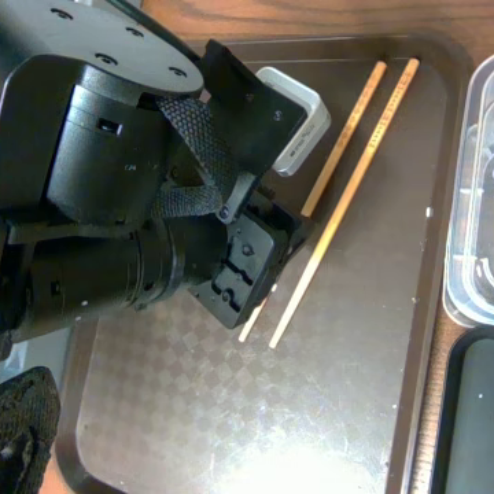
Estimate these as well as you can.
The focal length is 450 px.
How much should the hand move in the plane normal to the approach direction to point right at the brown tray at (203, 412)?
Left by 55 millimetres; down by 195 millimetres.

